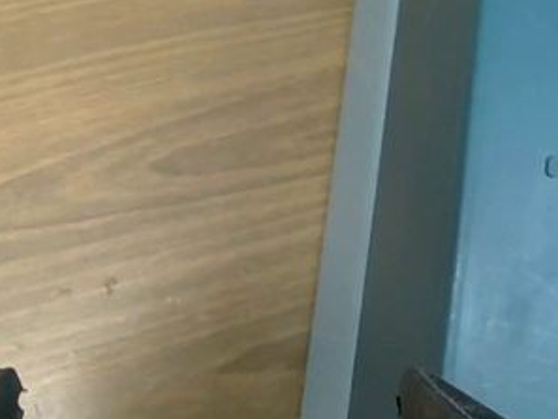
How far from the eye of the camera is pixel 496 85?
0.184 metres

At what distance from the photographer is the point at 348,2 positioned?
0.358 m

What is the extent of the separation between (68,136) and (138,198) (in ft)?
0.136

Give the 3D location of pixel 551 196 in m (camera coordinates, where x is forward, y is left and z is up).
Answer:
(0.180, -0.065, 0.003)

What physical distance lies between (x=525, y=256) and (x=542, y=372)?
0.027 m

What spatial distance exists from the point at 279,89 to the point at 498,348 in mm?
201

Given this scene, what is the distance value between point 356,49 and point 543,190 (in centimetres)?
17.9

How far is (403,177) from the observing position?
224 mm

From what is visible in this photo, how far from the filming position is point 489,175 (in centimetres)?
17.9

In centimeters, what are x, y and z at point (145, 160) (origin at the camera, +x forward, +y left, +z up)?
(33.0, 6.0, 2.1)

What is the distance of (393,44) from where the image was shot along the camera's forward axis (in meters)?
0.264

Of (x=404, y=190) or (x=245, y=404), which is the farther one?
(x=245, y=404)

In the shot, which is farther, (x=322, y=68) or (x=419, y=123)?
(x=322, y=68)

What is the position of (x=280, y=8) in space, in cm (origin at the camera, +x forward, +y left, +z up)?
(35.3, 0.0, 9.2)

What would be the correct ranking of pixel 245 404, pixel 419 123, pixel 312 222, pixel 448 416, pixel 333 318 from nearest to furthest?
1. pixel 448 416
2. pixel 419 123
3. pixel 333 318
4. pixel 245 404
5. pixel 312 222

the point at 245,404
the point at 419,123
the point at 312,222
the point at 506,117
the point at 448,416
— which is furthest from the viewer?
the point at 312,222

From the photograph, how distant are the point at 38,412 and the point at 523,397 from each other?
0.211m

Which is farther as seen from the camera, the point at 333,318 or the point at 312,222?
the point at 312,222

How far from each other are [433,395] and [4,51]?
272 millimetres

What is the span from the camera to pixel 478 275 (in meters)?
0.173

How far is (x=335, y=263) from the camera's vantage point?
311 mm

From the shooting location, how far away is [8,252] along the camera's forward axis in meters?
0.313

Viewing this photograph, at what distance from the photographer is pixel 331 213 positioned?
32.8 centimetres
